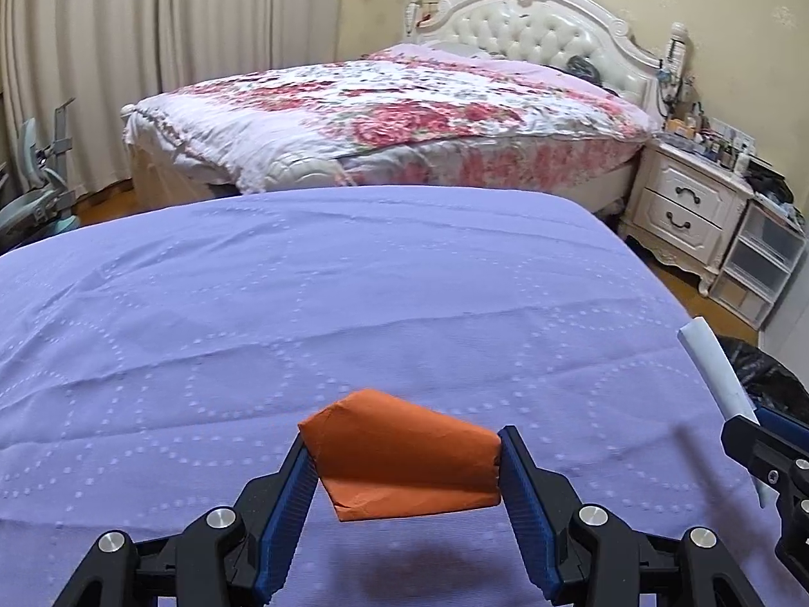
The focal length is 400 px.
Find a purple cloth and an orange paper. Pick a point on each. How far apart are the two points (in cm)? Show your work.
Purple cloth: at (119, 373), depth ≈ 18.6 cm
Orange paper: at (387, 457), depth ≈ 10.7 cm
Offset in the image plane ≈ 16.3 cm
Depth offset = 18.6 - 10.7 = 7.9 cm
Total distance = √(offset in the image plane² + depth offset²) = √(16.3² + 7.9²) = 18.1 cm
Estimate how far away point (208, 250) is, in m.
0.282
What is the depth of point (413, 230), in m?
0.311
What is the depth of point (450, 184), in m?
0.675
